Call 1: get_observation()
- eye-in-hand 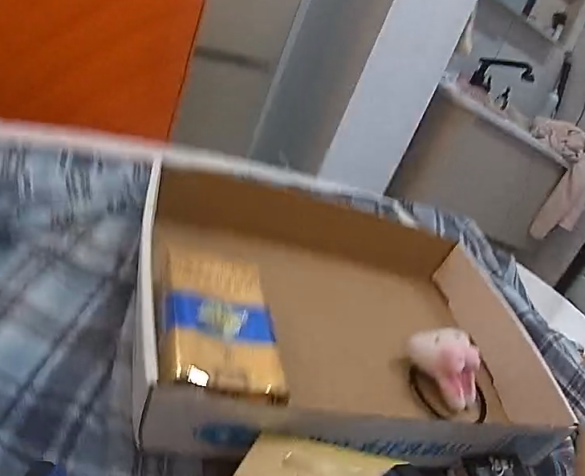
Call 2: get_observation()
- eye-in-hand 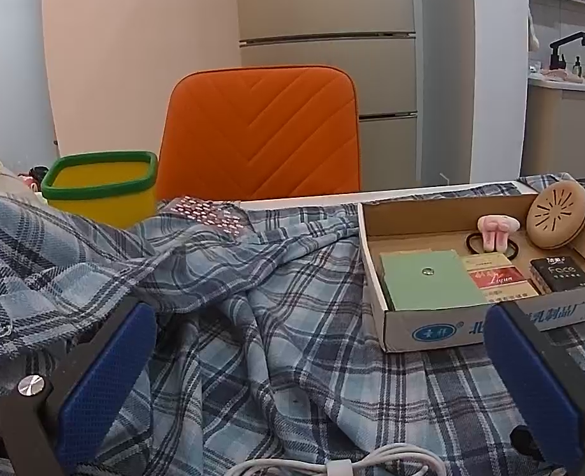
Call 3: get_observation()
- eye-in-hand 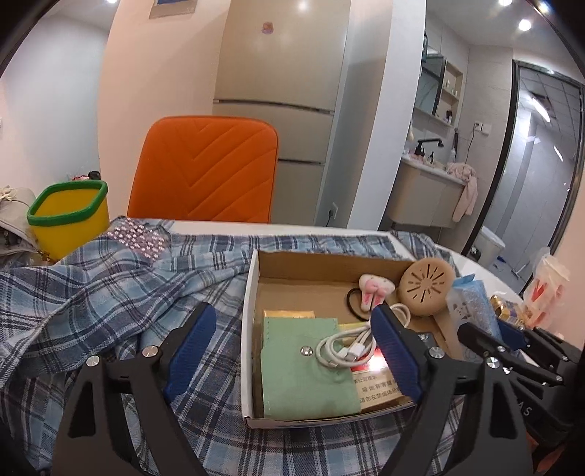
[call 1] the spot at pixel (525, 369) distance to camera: 287 millimetres.
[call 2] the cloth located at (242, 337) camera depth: 272 millimetres.
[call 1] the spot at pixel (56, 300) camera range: 222 millimetres.
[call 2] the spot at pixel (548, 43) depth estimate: 1467 millimetres.
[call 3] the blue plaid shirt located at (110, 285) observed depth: 169 millimetres.
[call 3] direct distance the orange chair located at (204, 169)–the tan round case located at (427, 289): 434 millimetres.
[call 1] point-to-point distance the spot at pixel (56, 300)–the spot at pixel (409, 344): 200 millimetres.
